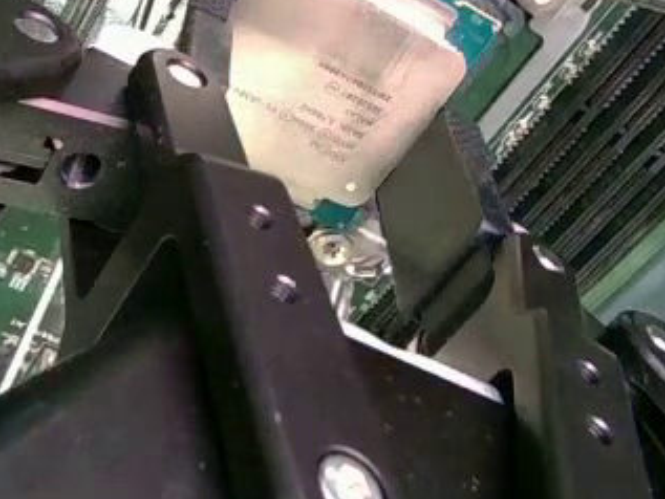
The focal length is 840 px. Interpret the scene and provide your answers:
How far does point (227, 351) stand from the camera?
7.1cm

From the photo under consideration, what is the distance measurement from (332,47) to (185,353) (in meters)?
0.082

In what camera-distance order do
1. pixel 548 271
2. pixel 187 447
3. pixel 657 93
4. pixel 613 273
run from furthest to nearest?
pixel 613 273 → pixel 657 93 → pixel 548 271 → pixel 187 447

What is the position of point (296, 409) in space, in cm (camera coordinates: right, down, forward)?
(-0.3, 1.2, 6.7)

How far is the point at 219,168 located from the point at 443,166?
6.5 centimetres

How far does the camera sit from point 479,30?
0.154 m

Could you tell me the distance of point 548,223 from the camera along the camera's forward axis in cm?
18.9

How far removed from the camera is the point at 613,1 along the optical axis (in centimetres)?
15.9

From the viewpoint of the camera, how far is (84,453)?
0.062 meters

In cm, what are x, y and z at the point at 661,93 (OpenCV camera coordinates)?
(6.6, -3.1, 16.9)

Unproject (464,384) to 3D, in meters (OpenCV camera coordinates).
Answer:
(0.015, 0.015, 0.097)

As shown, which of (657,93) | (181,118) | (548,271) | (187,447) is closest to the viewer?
(187,447)

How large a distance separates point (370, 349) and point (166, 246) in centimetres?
2.4

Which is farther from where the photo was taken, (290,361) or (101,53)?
(101,53)

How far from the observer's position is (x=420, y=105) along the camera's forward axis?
0.152m

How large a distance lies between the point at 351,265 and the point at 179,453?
125 mm

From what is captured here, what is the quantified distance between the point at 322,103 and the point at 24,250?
0.083 meters

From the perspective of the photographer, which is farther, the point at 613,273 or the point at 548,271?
the point at 613,273

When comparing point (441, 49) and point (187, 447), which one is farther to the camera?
point (441, 49)

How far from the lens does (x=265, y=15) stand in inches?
5.43

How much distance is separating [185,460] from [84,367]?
0.038 feet

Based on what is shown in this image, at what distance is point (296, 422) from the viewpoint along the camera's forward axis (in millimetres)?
66

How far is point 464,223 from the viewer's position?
0.438 ft
